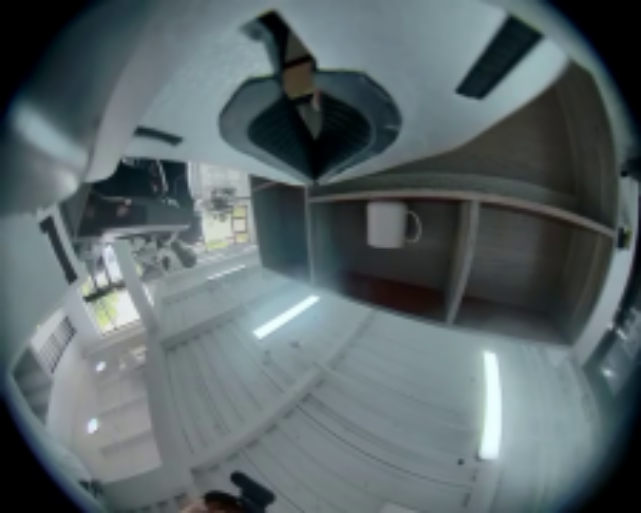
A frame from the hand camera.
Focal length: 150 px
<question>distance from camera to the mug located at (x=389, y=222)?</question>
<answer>26.8cm</answer>
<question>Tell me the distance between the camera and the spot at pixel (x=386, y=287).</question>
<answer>34.9cm</answer>
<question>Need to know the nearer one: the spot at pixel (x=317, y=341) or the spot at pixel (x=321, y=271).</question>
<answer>The spot at pixel (x=321, y=271)</answer>
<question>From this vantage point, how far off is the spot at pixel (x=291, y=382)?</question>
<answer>149.6cm</answer>
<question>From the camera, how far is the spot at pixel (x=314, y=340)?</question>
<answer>215.4cm</answer>
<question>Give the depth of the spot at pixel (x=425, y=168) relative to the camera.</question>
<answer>26.4cm</answer>
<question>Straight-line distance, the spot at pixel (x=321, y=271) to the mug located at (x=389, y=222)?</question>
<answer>21.2cm</answer>
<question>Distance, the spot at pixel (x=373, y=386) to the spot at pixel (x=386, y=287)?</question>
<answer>181.5cm</answer>
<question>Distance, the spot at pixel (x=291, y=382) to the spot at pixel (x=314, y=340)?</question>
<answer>74.2cm</answer>
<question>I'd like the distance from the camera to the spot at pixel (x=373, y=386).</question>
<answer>138.9cm</answer>
